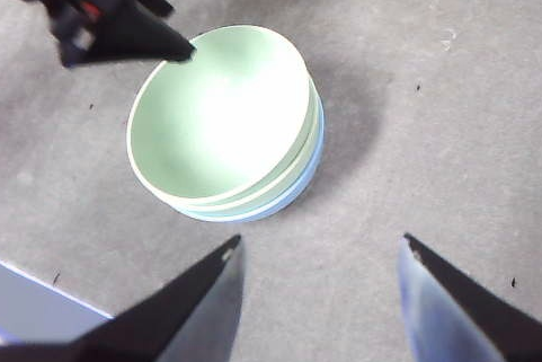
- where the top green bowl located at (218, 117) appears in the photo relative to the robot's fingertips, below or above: above
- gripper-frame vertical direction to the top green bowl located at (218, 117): down
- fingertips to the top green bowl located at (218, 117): 11 inches
